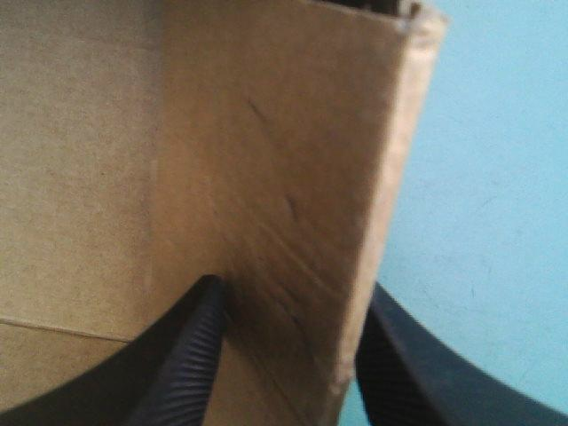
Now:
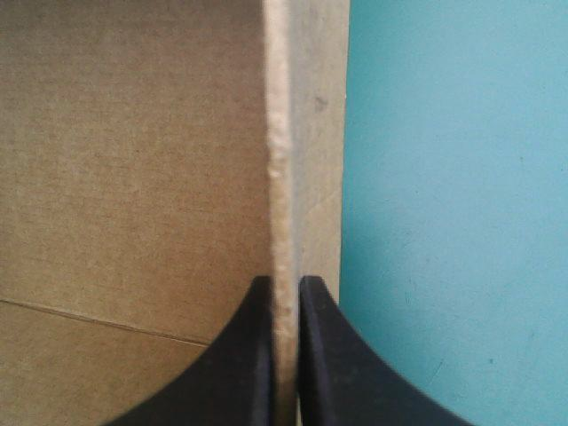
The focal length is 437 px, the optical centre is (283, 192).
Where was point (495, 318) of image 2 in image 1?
out of view
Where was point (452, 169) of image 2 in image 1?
out of view
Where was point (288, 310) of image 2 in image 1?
moved
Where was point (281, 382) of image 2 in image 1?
moved
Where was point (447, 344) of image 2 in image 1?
[525, 369]
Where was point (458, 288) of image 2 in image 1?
[560, 283]
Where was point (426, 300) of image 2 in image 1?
[504, 295]
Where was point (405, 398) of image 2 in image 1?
on the gripper
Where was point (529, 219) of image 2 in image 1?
out of view
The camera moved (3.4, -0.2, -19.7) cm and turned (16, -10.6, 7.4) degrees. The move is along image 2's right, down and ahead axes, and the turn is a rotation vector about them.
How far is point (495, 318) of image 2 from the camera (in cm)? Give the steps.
Match in image 1: out of view, so can't triangulate
Depth ≈ 35.4 cm
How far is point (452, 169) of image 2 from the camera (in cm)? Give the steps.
Match in image 1: out of view, so can't triangulate
Depth ≈ 39.2 cm
